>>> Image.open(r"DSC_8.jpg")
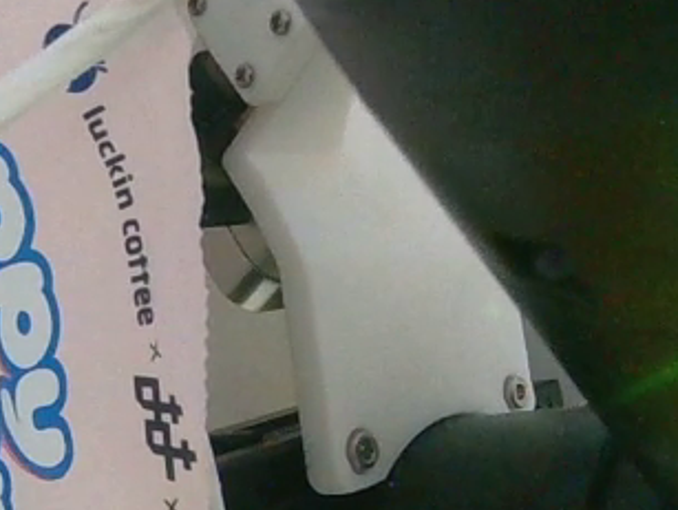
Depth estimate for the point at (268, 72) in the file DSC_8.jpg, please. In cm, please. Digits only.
12.2
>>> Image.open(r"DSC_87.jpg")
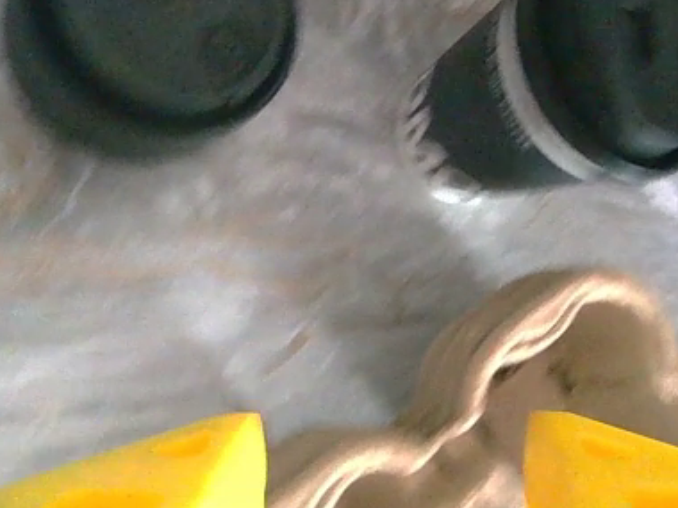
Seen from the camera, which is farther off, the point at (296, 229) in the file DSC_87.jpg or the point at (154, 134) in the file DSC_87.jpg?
point at (296, 229) in the file DSC_87.jpg
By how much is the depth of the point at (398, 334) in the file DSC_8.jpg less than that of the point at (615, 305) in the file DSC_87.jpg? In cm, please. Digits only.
13.6
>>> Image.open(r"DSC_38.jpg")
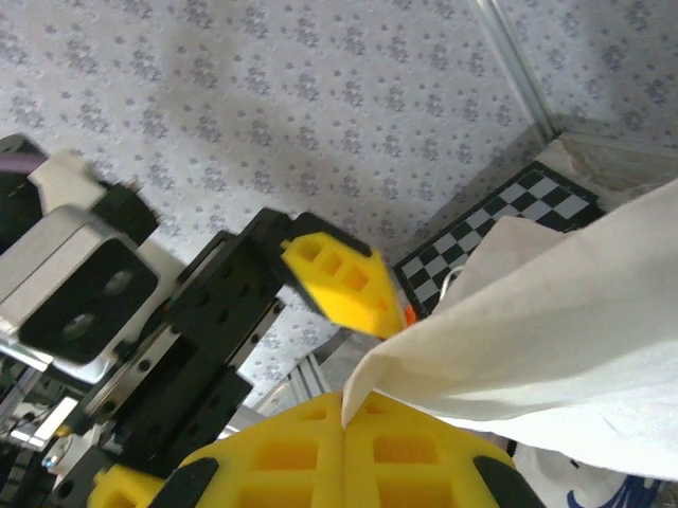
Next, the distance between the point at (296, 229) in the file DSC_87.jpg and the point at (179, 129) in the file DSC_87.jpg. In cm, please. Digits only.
8.3
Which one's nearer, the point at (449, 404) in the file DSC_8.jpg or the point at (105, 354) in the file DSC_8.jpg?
point at (105, 354) in the file DSC_8.jpg
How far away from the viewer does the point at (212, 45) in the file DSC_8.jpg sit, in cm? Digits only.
12.7
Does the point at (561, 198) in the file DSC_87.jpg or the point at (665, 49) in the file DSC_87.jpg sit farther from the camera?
point at (561, 198) in the file DSC_87.jpg
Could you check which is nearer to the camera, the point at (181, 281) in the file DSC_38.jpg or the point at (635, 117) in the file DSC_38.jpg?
point at (181, 281) in the file DSC_38.jpg
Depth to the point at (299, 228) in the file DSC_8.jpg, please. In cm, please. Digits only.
12.4
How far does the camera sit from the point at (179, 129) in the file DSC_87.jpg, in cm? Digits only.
21.9
